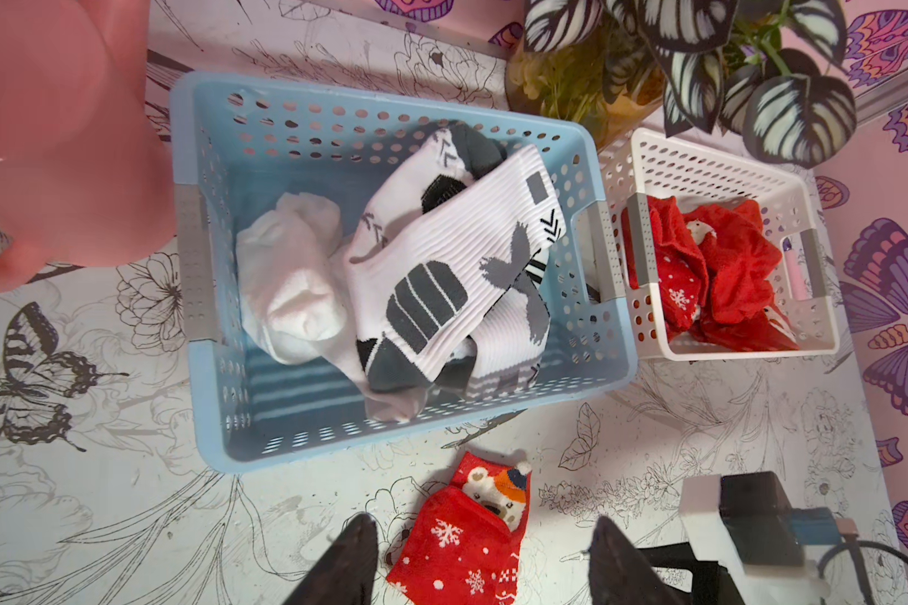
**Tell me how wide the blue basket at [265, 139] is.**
Approx. 29cm.

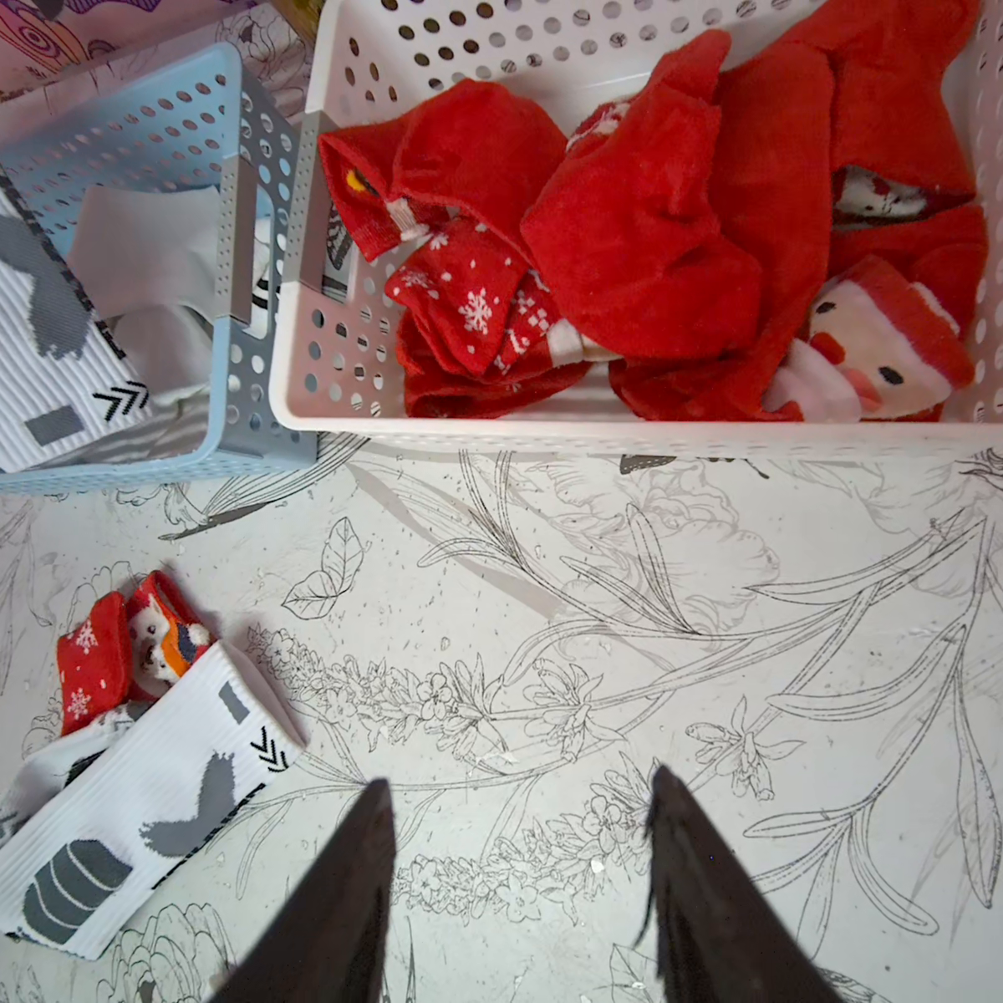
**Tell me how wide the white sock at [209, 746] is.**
Approx. 7cm.

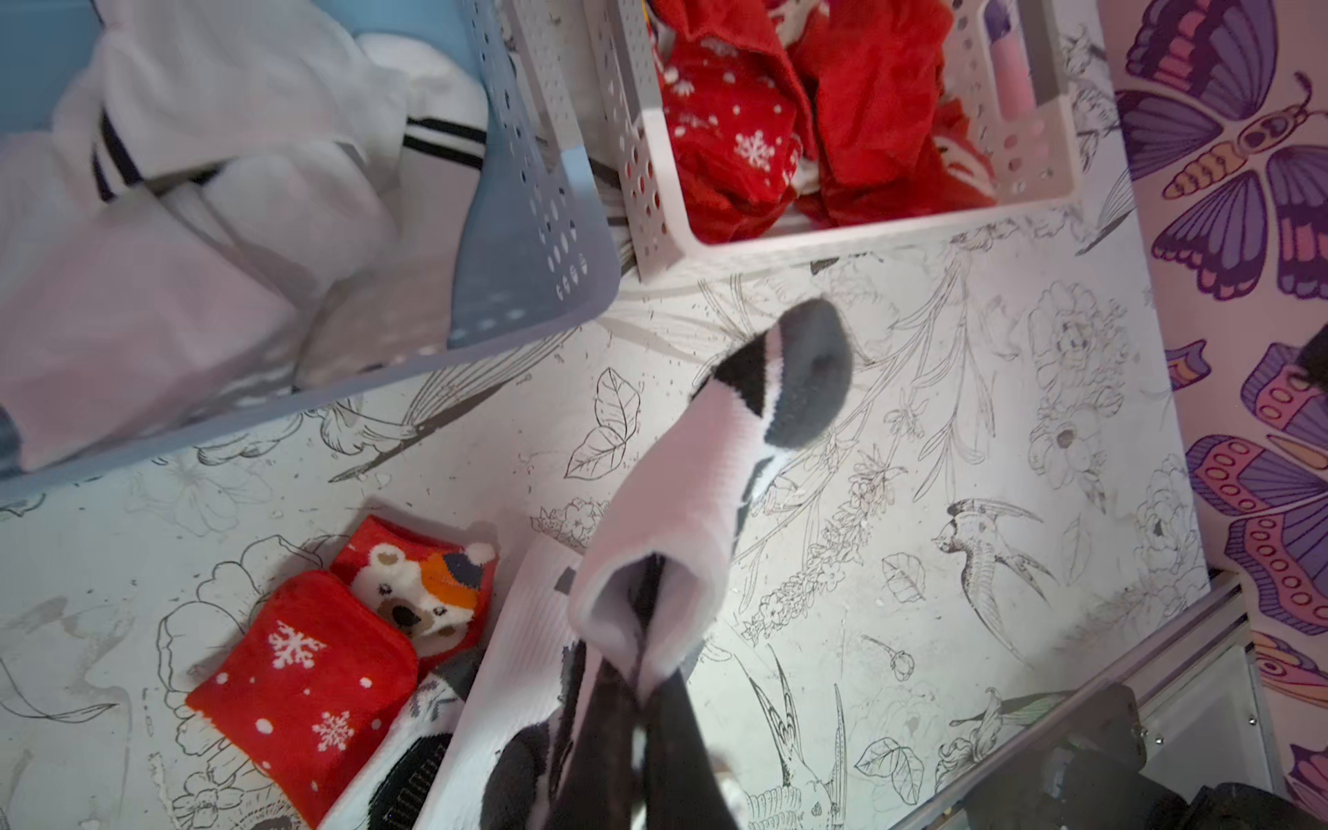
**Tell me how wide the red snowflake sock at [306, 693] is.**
Approx. 8cm.

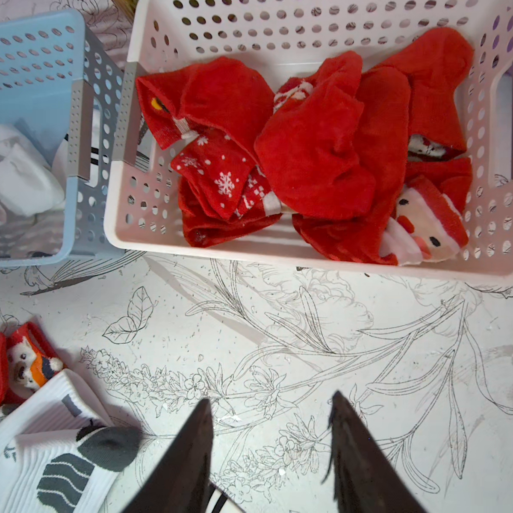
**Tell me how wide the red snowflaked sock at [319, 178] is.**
Approx. 7cm.

